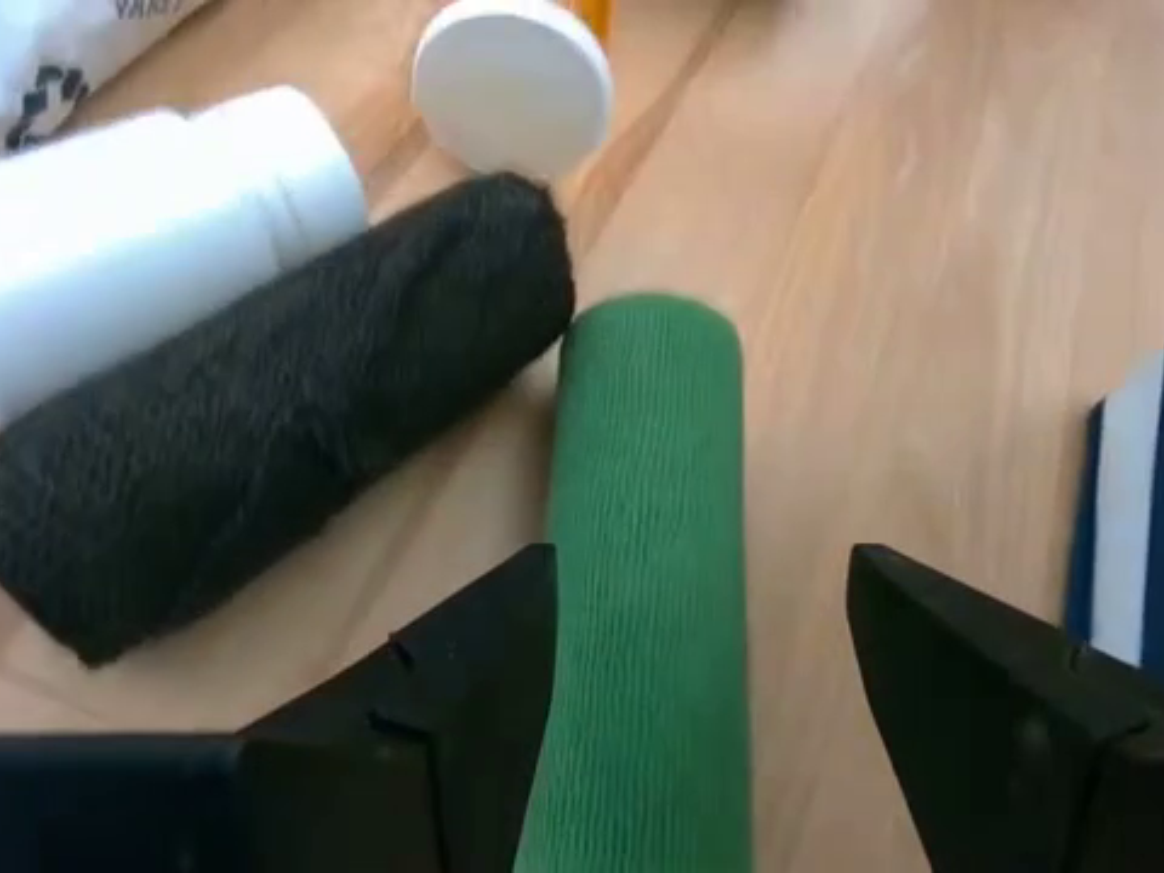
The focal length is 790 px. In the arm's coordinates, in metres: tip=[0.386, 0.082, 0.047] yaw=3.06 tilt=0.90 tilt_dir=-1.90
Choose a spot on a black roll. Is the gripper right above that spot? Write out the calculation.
Black roll: pixel (260, 423)
Spot straight below the gripper: (662, 605)
Offset right in the picture ~ -0.063 m
Offset up in the picture ~ 0.022 m
Picture right, in the arm's axes = (cos(yaw), sin(yaw)) = (cos(3.06), sin(3.06)) = (-0.997, 0.082)
Picture up, in the arm's axes = (-sin(yaw), cos(yaw)) = (-0.082, -0.997)
Move = offset right * picture right + offset up * picture up = -0.063 * (-0.997, 0.082) + 0.022 * (-0.082, -0.997) = (0.061, -0.027) m
Goal = tip + move = (0.386, 0.082) + (0.061, -0.027) = (0.447, 0.055) m
Distance to move = sqrt(0.061**2 + (-0.027)**2) = 0.067 m
Lined up (within 0.02 m)? 0.067 >= 0.02, so no
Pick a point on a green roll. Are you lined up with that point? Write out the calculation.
Green roll: pixel (646, 534)
Spot straight below the gripper: (662, 605)
Offset right in the picture ~ -0.003 m
Offset up in the picture ~ 0.011 m
Picture right, in the arm's axes = (cos(yaw), sin(yaw)) = (cos(3.06), sin(3.06)) = (-0.997, 0.082)
Picture up, in the arm's axes = (-sin(yaw), cos(yaw)) = (-0.082, -0.997)
Move = offset right * picture right + offset up * picture up = -0.003 * (-0.997, 0.082) + 0.011 * (-0.082, -0.997) = (0.002, -0.011) m
Goal = tip + move = (0.386, 0.082) + (0.002, -0.011) = (0.388, 0.071) m
Distance to move = sqrt(0.002**2 + (-0.011)**2) = 0.011 m
Lined up (within 0.02 m)? 0.011 < 0.02, so yes
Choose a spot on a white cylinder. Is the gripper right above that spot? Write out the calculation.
White cylinder: pixel (115, 231)
Spot straight below the gripper: (662, 605)
Offset right in the picture ~ -0.090 m
Offset up in the picture ~ 0.050 m
Picture right, in the arm's axes = (cos(yaw), sin(yaw)) = (cos(3.06), sin(3.06)) = (-0.997, 0.082)
Picture up, in the arm's axes = (-sin(yaw), cos(yaw)) = (-0.082, -0.997)
Move = offset right * picture right + offset up * picture up = -0.090 * (-0.997, 0.082) + 0.050 * (-0.082, -0.997) = (0.086, -0.057) m
Goal = tip + move = (0.386, 0.082) + (0.086, -0.057) = (0.472, 0.025) m
Distance to move = sqrt(0.086**2 + (-0.057)**2) = 0.103 m
Lined up (within 0.02 m)? 0.103 >= 0.02, so no
